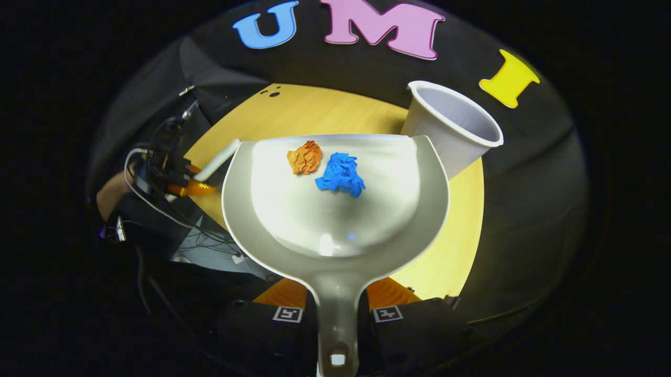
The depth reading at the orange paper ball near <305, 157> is 16.1 centimetres.
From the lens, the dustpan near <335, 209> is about 15.3 centimetres away.
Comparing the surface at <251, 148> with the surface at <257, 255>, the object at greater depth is the surface at <251, 148>.
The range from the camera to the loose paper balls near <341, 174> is 15.7 centimetres.
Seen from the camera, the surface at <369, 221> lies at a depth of 14.7 centimetres.
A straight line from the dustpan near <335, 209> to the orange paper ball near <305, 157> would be 6.5 centimetres long.
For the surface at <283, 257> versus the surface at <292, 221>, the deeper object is the surface at <292, 221>.
